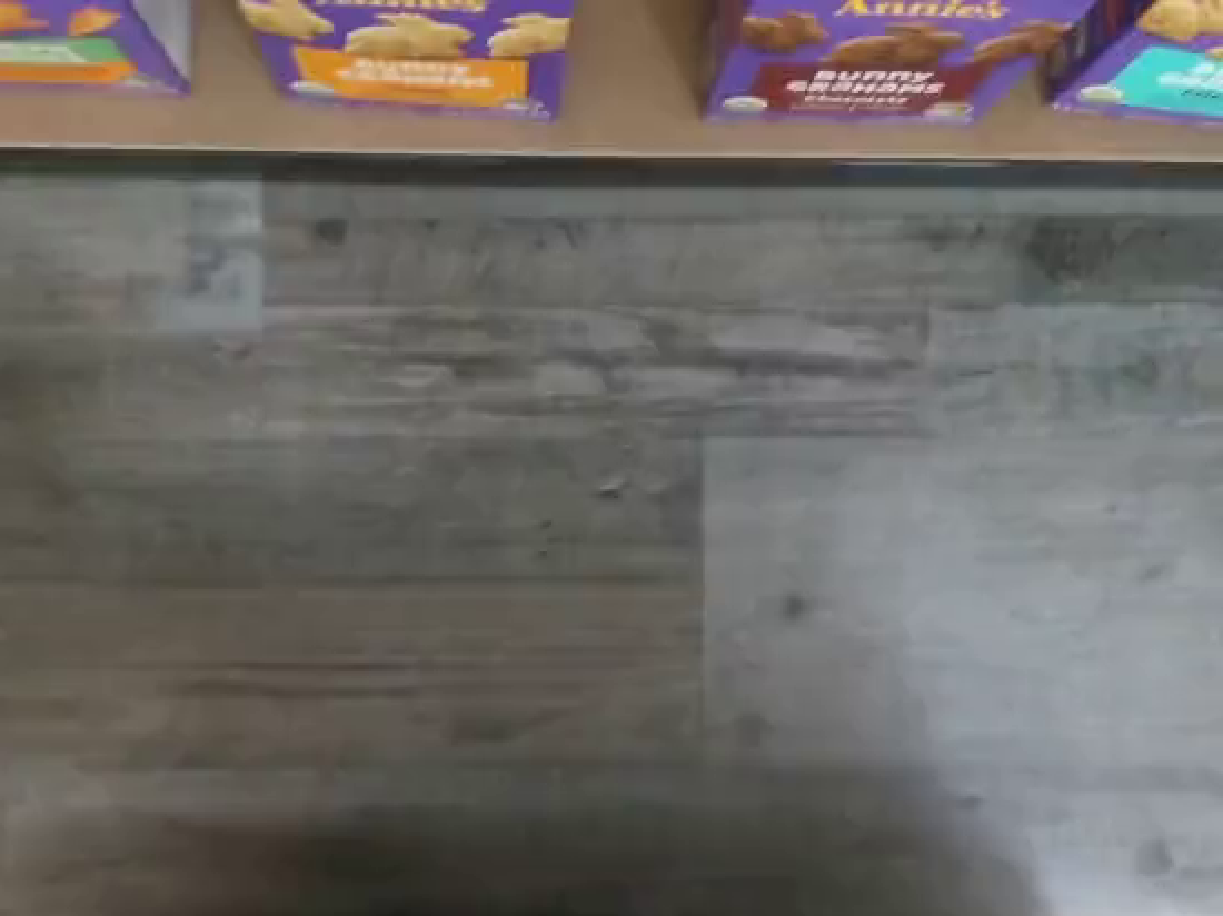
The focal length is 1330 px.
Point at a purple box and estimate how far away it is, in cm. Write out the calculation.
Pixel: (483, 56)
Opposite edges: (267, 60), (563, 60)
Apparent span = 563 - 267 = 296 px
Real span ≈ 13.4 cm
Distance = focal length · real span / apparent span = 1330 · 13.4 / 296 = 60.2 cm
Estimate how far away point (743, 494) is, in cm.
75.2
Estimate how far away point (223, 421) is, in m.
0.746
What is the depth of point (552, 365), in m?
0.750
